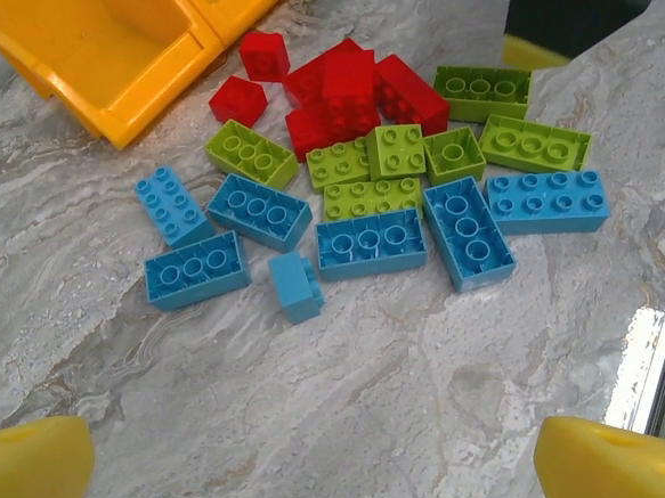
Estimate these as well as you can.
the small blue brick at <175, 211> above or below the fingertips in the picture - above
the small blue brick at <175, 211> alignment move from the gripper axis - 9.4 cm left, 2.3 cm down
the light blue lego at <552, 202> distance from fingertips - 23.1 cm
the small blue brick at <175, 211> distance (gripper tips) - 24.9 cm
